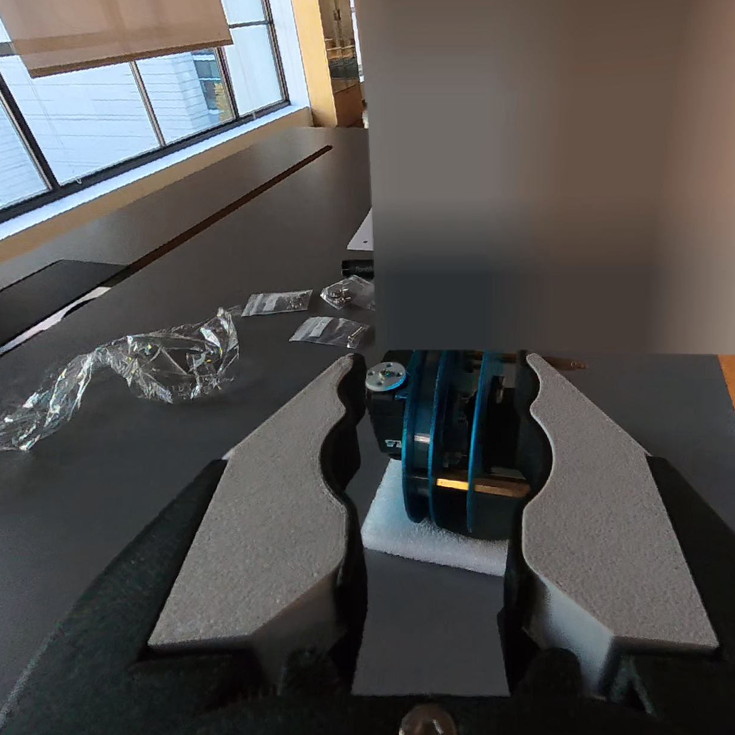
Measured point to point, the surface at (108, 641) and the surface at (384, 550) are 19.4 centimeters apart.
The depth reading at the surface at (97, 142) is 430.8 centimeters.
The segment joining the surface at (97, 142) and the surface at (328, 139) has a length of 403.0 centimeters.
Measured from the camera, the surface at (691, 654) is 5.3 centimeters away.
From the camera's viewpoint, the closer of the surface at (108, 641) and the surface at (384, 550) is the surface at (108, 641).
